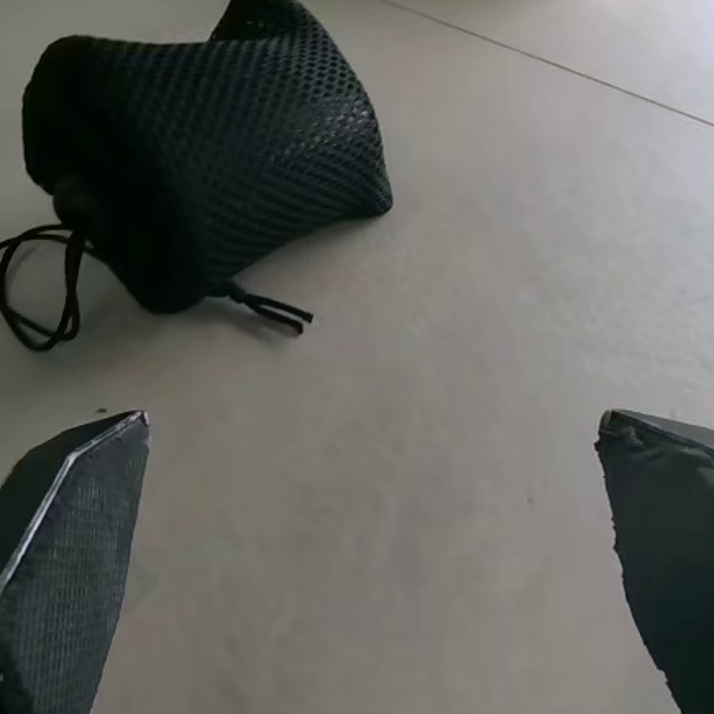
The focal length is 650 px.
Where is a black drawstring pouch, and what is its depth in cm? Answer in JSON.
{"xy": [184, 160], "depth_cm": 17.2}
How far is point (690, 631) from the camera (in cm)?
7.4
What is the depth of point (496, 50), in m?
0.313
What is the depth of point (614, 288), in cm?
21.4
